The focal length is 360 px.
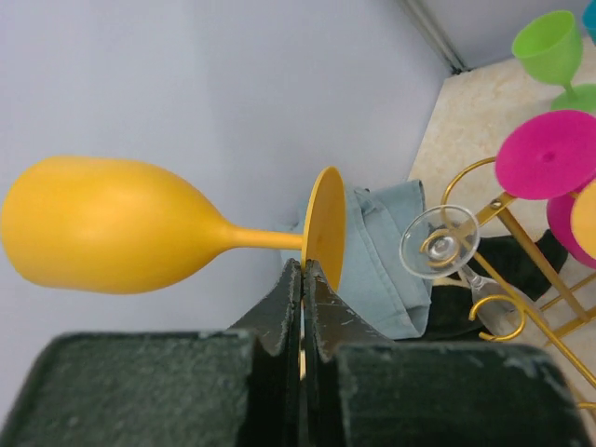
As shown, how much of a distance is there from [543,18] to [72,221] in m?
0.713

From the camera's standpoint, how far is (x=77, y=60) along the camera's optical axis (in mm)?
491

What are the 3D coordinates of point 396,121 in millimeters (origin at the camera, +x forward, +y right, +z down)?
(848, 218, -239)

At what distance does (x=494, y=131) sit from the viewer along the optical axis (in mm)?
739

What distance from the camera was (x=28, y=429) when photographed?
0.030 m

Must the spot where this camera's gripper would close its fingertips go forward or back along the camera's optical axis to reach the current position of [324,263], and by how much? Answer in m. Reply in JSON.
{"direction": "forward", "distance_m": 0.025}

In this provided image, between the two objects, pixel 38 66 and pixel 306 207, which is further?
pixel 306 207

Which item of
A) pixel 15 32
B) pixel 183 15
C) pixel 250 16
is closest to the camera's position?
pixel 15 32

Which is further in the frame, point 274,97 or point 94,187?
point 274,97

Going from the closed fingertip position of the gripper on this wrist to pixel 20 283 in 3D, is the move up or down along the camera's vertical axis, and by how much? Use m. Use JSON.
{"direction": "down", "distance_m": 0.058}

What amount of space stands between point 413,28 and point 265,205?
582 millimetres

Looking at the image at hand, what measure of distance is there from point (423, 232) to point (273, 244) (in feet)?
0.672

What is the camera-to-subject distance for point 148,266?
0.141 metres

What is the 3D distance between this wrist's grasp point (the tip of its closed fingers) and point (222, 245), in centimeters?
3.7

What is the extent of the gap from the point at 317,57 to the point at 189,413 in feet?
2.525

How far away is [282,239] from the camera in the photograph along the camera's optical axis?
156mm

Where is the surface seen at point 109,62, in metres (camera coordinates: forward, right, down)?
(0.513, -0.275, -0.229)

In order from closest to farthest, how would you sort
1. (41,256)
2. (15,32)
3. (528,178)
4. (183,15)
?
(41,256) < (528,178) < (15,32) < (183,15)

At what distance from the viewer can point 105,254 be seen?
0.134 meters

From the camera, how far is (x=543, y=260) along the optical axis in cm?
35.0

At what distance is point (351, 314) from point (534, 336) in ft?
1.820

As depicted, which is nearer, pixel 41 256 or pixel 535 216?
pixel 41 256

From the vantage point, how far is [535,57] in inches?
21.39

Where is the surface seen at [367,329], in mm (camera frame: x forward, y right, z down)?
(82, 15, 24)

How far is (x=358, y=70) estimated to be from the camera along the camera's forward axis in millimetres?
779

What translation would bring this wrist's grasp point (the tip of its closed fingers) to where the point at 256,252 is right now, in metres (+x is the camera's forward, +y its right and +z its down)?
(0.510, -0.084, 0.033)

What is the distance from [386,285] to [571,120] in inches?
11.66
